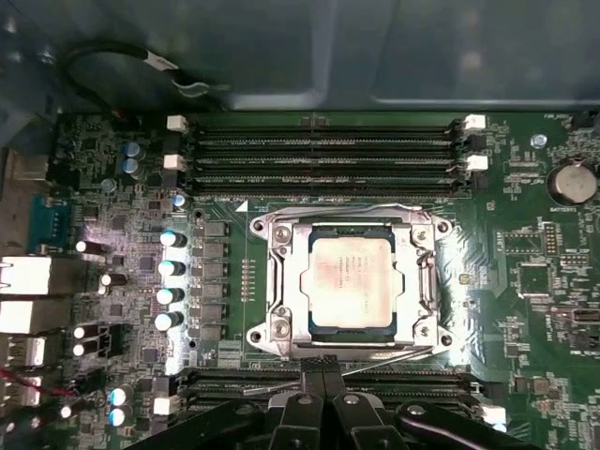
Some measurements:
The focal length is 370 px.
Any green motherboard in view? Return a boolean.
true
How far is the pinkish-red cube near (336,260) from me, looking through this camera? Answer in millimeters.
I don't see the pinkish-red cube anywhere in the frame.
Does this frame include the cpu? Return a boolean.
true
